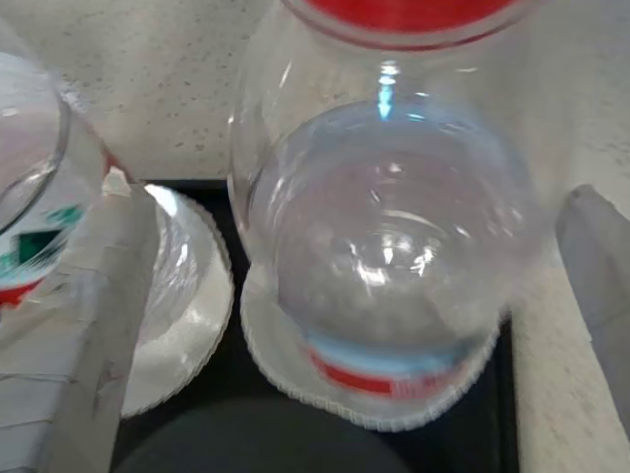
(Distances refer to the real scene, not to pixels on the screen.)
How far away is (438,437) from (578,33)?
20.5cm

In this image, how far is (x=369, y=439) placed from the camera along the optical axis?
20.5 centimetres

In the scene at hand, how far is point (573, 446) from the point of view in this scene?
20.9 cm

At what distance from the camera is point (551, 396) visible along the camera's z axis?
217 millimetres

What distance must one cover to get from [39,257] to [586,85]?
244 mm

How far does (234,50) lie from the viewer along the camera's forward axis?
1.000 feet

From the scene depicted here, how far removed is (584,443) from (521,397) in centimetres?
2.6

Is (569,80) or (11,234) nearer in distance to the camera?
(11,234)

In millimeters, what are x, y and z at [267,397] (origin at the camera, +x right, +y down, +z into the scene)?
(-18, 61, 219)

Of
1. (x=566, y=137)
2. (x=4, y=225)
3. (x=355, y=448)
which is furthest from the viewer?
(x=566, y=137)

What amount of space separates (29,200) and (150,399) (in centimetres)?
10.9

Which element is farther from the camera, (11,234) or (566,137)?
(566,137)

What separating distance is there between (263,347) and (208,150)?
10.7 centimetres

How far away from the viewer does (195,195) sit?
272 millimetres

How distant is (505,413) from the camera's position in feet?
0.690

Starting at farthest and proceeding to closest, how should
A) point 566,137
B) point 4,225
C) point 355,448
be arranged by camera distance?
point 566,137
point 355,448
point 4,225

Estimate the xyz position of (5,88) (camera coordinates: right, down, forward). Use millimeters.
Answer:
(-72, -34, 134)

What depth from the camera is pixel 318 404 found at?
0.700ft

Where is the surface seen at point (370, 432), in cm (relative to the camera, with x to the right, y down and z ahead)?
(2.0, 7.0, 20.7)

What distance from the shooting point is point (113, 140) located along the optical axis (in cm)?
29.2

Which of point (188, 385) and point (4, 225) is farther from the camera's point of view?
point (188, 385)

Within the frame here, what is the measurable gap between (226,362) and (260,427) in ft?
0.107

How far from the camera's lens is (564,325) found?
9.00 inches
